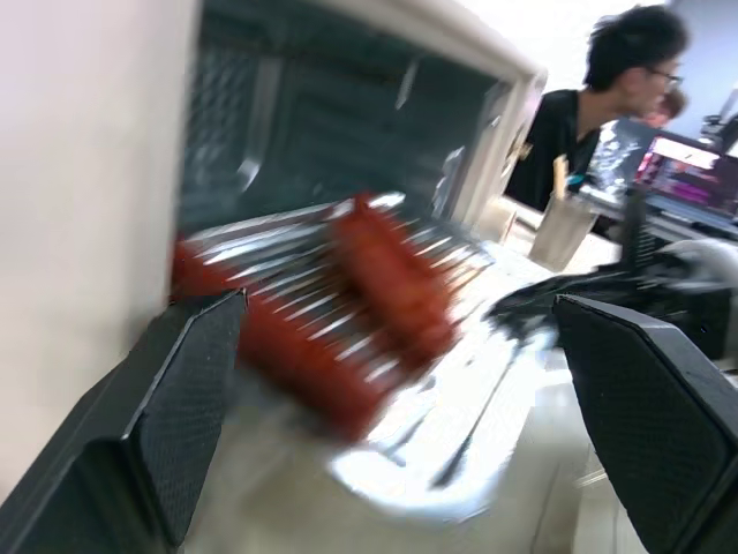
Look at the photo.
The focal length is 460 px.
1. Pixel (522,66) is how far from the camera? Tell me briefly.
Roughly 31.6cm.
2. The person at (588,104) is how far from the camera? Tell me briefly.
Around 106.6cm.
